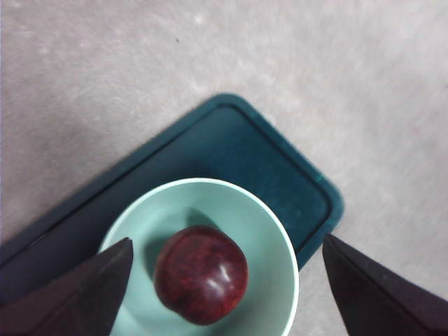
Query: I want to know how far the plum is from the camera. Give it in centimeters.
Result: About 19.5 cm.
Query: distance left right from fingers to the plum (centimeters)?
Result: 1.8 cm to the left.
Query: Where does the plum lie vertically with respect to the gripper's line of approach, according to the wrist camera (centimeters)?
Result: 5.8 cm down.
